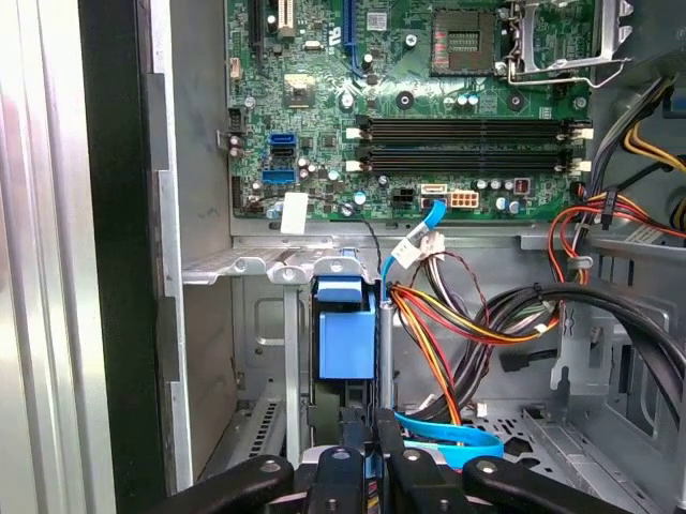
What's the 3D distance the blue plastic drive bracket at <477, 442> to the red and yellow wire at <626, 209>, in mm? Around 174 mm, point to point.
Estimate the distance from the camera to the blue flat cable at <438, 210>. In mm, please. It's roughly 253 mm from the lens.
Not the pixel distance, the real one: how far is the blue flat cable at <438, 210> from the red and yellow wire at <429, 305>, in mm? About 57 mm.
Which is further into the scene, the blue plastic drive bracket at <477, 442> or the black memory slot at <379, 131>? the black memory slot
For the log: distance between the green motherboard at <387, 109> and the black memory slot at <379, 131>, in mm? It's about 18 mm.
